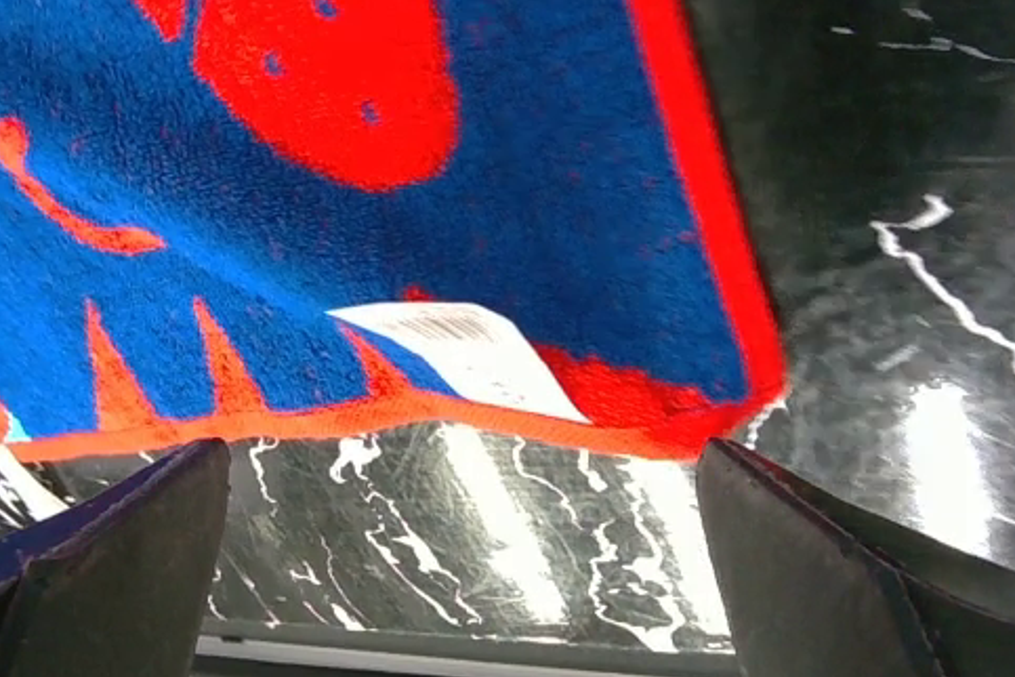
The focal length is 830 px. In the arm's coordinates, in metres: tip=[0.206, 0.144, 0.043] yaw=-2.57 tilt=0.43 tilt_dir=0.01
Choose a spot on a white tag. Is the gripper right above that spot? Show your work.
White tag: pixel (478, 354)
Going straight down, the gripper lands at: (518, 358)
Error right in the picture ≈ -0.009 m
Error up in the picture ≈ -0.001 m
Picture right, in the arm's axes = (cos(yaw), sin(yaw)) = (cos(-2.57), sin(-2.57)) = (-0.841, -0.541)
Picture up, in the arm's axes = (-sin(yaw), cos(yaw)) = (0.541, -0.841)
Move = error right × picture right + error up × picture up = -0.009 × (-0.841, -0.541) + (-0.001) × (0.541, -0.841) = (0.007, 0.006) m
Target = tip + move = (0.206, 0.144) + (0.007, 0.006) = (0.213, 0.150) m
Distance to move = √(0.007² + 0.006²) = 0.009 m
Lined up (within 0.02 m)? 0.009 < 0.02, so yes
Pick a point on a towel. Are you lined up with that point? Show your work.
Towel: pixel (190, 139)
Going straight down, the gripper lands at: (518, 358)
Error right in the picture ≈ -0.071 m
Error up in the picture ≈ 0.040 m
Picture right, in the arm's axes = (cos(yaw), sin(yaw)) = (cos(-2.57), sin(-2.57)) = (-0.841, -0.541)
Picture up, in the arm's axes = (-sin(yaw), cos(yaw)) = (0.541, -0.841)
Move = error right × picture right + error up × picture up = -0.071 × (-0.841, -0.541) + 0.040 × (0.541, -0.841) = (0.081, 0.005) m
Target = tip + move = (0.206, 0.144) + (0.081, 0.005) = (0.287, 0.149) m
Distance to move = √(0.081² + 0.005²) = 0.081 m
Lined up (within 0.02 m)? 0.081 ≥ 0.02, so no
